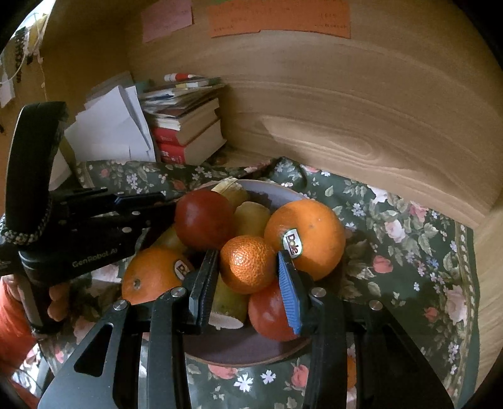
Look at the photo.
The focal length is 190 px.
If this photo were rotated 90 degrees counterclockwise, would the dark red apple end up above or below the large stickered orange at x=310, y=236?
below
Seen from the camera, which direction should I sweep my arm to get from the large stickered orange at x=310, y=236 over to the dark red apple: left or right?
left
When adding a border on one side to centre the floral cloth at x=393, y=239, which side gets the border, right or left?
right
